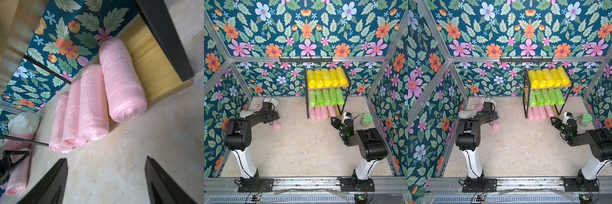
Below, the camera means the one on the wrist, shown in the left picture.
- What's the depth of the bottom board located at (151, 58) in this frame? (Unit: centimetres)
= 18.2
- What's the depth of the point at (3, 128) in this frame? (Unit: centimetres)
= 69.0
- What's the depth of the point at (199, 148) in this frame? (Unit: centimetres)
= 11.1
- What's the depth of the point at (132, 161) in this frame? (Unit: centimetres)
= 15.4
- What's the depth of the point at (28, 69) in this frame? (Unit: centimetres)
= 49.5
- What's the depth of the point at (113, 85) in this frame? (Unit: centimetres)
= 15.3
